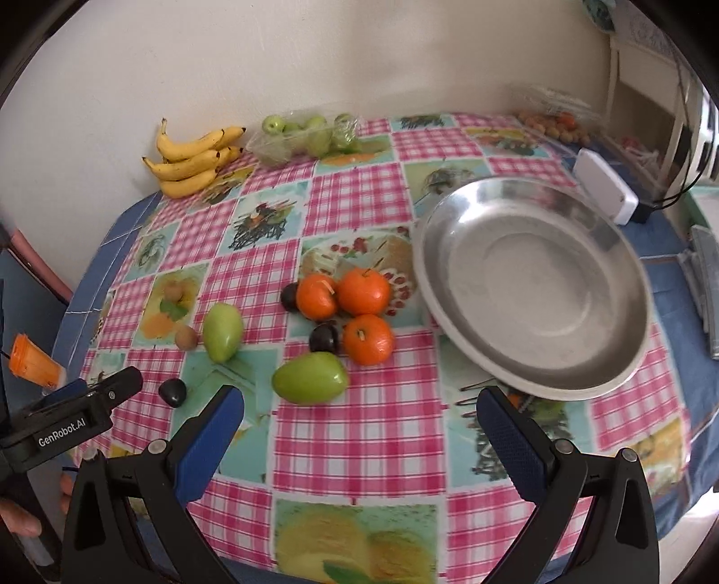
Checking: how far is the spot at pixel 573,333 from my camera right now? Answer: Approximately 6.9 inches
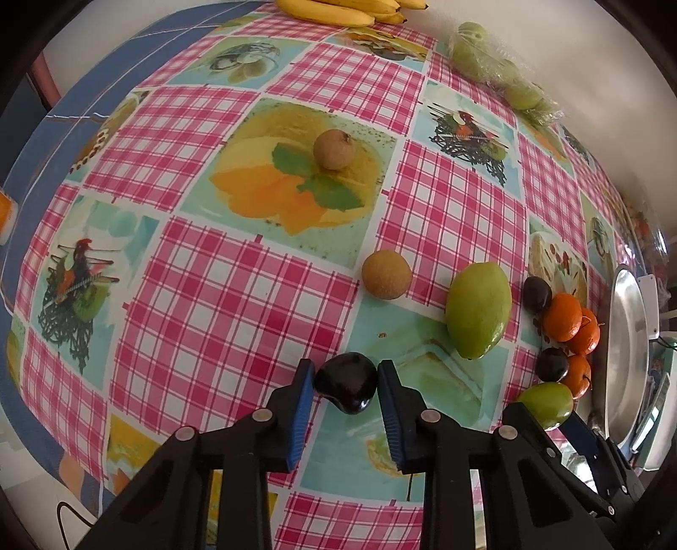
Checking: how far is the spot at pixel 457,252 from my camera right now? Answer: Approximately 6.1 inches
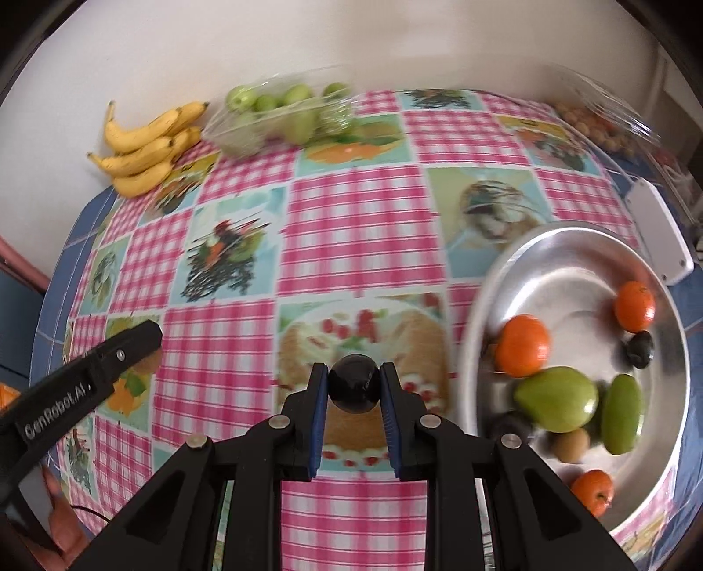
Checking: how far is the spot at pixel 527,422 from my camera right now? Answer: Approximately 4.6 inches
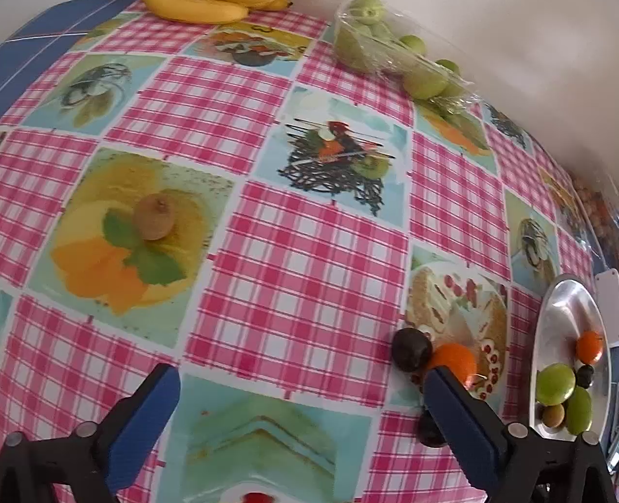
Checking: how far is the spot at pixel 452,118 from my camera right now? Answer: Approximately 12.5 inches
